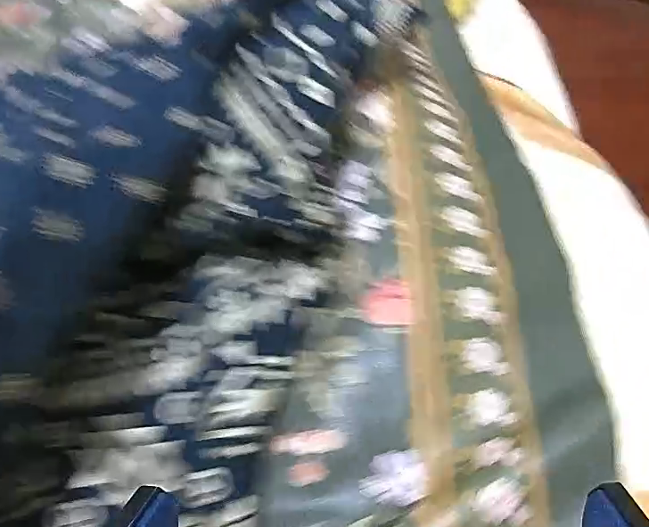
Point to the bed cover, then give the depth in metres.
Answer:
[463, 288], 0.197 metres

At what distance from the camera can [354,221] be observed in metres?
0.214

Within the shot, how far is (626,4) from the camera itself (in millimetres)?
1469

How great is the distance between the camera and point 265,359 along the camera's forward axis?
0.183 meters

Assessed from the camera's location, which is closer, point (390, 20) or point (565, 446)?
point (565, 446)

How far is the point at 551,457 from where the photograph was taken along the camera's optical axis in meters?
0.152

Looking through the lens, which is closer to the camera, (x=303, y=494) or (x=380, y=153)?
(x=303, y=494)

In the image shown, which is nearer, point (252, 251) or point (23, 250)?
point (23, 250)

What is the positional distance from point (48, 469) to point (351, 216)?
0.473 feet

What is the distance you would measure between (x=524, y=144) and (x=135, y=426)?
0.222 metres

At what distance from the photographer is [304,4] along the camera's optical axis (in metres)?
0.254

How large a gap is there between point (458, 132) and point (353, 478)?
0.168 metres

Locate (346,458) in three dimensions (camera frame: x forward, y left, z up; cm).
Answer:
(16.4, -0.6, -6.1)

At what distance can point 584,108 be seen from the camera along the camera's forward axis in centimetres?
115.9

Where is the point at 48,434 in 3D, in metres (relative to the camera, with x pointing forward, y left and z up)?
(0.160, 0.094, -0.054)

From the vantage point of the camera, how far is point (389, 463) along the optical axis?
16.2 cm

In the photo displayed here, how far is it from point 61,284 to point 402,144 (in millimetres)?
155

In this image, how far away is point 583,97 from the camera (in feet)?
3.877
